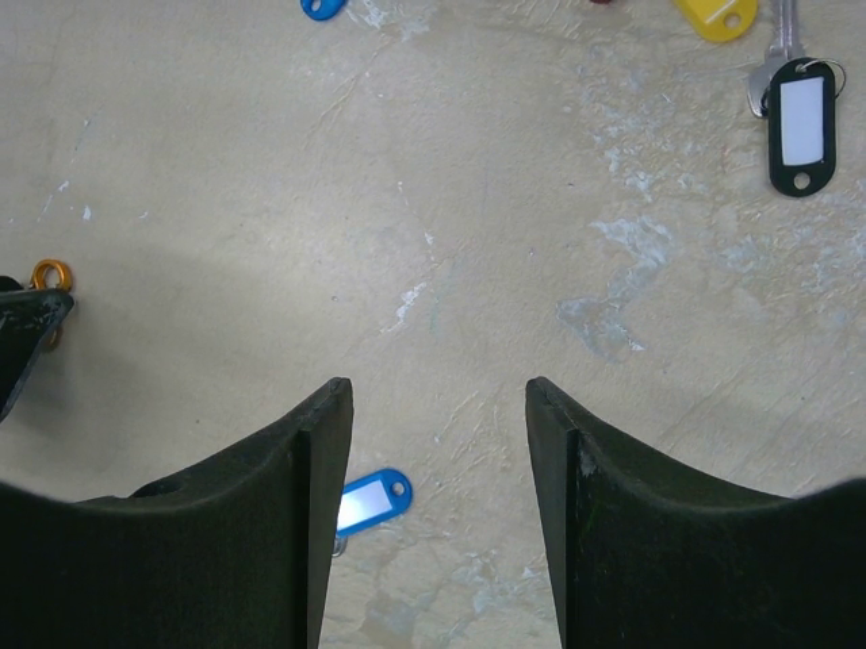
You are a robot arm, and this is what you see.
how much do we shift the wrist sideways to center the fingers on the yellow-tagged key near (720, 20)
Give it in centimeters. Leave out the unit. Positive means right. +10.8
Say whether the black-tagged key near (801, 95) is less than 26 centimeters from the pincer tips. Yes.
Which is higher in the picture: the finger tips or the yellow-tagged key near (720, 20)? The yellow-tagged key near (720, 20).
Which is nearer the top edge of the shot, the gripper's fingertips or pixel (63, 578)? The gripper's fingertips.
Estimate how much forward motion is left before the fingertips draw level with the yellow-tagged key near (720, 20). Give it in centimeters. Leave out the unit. 13.7
